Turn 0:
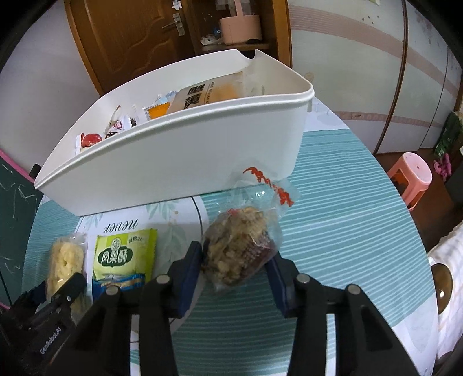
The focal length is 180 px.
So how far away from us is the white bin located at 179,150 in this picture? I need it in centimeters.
Roughly 11.0 centimeters.
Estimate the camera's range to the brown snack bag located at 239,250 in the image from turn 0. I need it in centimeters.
Roughly 9.4 centimeters.
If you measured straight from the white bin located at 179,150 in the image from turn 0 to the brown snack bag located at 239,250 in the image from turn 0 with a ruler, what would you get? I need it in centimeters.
Roughly 7.3 centimeters.
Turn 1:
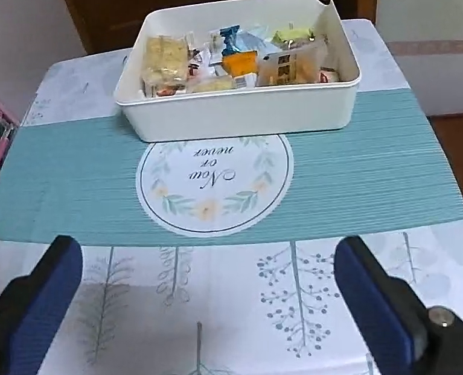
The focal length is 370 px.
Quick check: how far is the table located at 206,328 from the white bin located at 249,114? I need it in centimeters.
Roughly 25.3 centimeters.
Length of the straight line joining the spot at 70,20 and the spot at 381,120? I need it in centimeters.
Roughly 165.2 centimeters.
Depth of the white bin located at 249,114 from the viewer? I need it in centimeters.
Roughly 44.4 centimeters.
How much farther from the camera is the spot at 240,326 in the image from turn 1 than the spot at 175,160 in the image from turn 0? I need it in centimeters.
22.8 centimeters.
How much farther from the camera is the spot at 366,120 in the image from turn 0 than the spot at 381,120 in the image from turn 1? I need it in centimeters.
27.0 centimeters.
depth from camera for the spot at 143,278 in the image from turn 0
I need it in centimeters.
Roughly 11.3 centimeters.
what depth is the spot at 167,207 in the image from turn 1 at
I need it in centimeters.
Roughly 43.9 centimeters.
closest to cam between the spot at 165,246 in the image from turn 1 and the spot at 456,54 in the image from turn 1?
The spot at 165,246 in the image from turn 1.
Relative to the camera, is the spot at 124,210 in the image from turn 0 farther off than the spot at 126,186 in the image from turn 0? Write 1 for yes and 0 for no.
1
